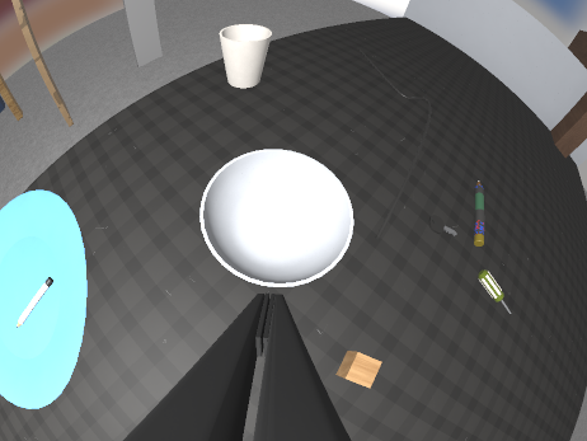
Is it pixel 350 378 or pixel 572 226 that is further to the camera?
pixel 572 226

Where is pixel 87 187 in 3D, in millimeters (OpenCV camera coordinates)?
(-254, -39, 232)

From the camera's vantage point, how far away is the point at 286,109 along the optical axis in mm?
330

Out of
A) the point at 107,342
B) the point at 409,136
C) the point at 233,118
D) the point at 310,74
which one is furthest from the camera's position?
the point at 310,74

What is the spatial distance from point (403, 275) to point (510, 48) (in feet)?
3.715

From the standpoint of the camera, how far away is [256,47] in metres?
0.275

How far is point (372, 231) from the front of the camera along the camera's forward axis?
26.3 cm

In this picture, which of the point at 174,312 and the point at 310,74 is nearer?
the point at 174,312

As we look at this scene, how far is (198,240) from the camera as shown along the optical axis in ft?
0.756

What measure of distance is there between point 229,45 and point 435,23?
41.73 inches

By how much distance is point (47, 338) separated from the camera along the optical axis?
148 mm

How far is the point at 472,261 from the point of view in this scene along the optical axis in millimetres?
267

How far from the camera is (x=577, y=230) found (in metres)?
0.370

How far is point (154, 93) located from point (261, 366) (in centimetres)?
39.8

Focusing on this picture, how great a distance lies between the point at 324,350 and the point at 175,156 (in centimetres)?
26.3

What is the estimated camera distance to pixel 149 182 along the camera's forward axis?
249mm

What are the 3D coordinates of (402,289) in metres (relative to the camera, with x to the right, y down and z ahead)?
(0.114, 0.072, 0.239)

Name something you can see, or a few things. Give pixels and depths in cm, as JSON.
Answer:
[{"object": "cup", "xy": [244, 54], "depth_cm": 28.0}, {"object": "bowl", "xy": [276, 217], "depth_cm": 24.9}, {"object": "plate", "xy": [52, 315], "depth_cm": 16.0}, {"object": "block", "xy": [358, 369], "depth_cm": 17.6}, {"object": "screwdriver", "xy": [492, 286], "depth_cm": 24.0}, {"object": "marker", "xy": [479, 216], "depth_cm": 28.6}]
